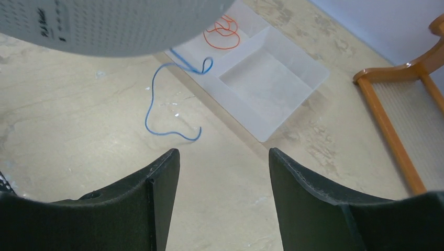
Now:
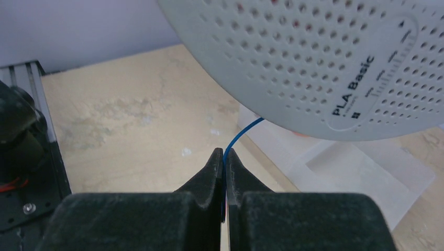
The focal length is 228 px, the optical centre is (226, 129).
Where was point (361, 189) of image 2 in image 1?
[270, 93]
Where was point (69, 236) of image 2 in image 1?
on the gripper
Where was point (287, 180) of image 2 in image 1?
[204, 92]
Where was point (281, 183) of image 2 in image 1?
[199, 96]
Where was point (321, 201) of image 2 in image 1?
on the gripper
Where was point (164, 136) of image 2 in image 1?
[72, 61]
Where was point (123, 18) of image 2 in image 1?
out of view
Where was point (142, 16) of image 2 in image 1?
out of view
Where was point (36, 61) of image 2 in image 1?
out of view
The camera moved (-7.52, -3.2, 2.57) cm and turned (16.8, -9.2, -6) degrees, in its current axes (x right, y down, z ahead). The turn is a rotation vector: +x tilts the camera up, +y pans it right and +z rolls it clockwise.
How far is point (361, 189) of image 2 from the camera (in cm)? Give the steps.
Same point in image 1: (270, 93)
Lens distortion: small
Corrected for the turn = (270, 93) rotated by (-16.8, 9.2, 6) degrees = (310, 167)
Shift in x = 310 - 361 = -51 px
Pixels from centre = 310 - 226 = 84 px
Depth = (focal length * move right - pixels from centre * move ahead) / shift = (228 * (-7.52) - 84 * 2.57) / (-51) = (-1714.56 - 215.88) / (-51) = -1930.44 / (-51) = 37.9 cm
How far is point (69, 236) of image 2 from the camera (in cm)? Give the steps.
Same point in image 1: it moves with the camera, so can't triangulate
Estimated depth: about 3.0 cm
